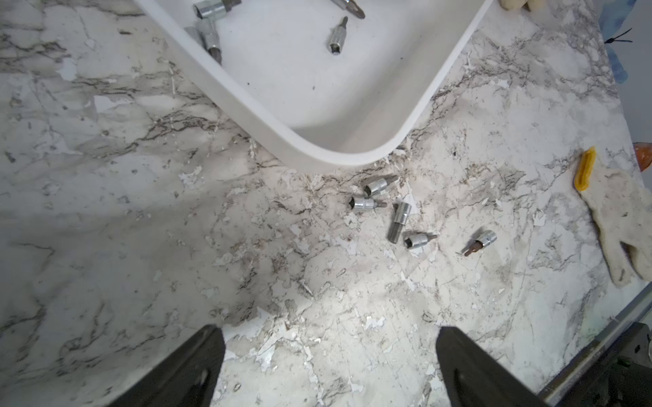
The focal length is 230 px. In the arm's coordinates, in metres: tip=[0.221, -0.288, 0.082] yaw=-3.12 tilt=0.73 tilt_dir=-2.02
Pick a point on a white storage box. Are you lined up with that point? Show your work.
White storage box: at (329, 111)
Where the gripper would land, going straight down: (291, 301)
Gap right in the image ≈ 0.026 m
Gap up in the image ≈ 0.136 m
Image right, in the arm's axes = (cos(yaw), sin(yaw)) = (cos(-3.12), sin(-3.12)) = (-1.000, -0.022)
Image up, in the arm's axes = (-sin(yaw), cos(yaw)) = (0.022, -1.000)
Move = gap right * image right + gap up * image up = 0.026 * (-1.000, -0.022) + 0.136 * (0.022, -1.000) = (-0.023, -0.137) m
New position = tip + move = (0.221, -0.288) + (-0.023, -0.137) = (0.198, -0.425) m
Distance to move = sqrt((-0.023)^2 + (-0.137)^2) = 0.139 m
Lined up (within 0.02 m)? 0.139 >= 0.02, so no
